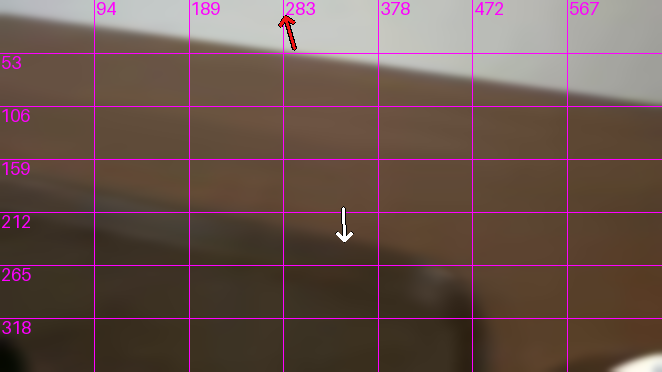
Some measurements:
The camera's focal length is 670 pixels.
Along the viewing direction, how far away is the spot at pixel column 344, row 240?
40.3 cm.

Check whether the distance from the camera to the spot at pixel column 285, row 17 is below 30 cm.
No.

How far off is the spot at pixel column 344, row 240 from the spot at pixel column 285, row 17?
29.0 cm.

